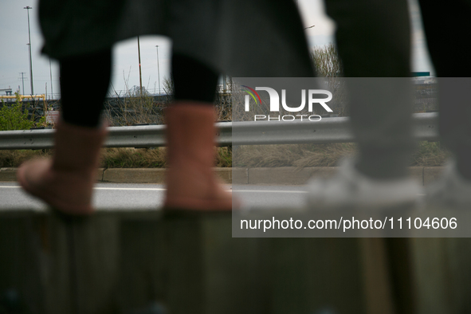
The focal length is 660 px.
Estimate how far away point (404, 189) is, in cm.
154.9
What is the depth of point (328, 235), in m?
1.57
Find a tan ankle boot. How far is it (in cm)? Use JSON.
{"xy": [193, 159], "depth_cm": 163.2}
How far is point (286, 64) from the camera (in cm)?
168.7
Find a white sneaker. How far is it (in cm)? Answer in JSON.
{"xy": [361, 190], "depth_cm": 155.5}
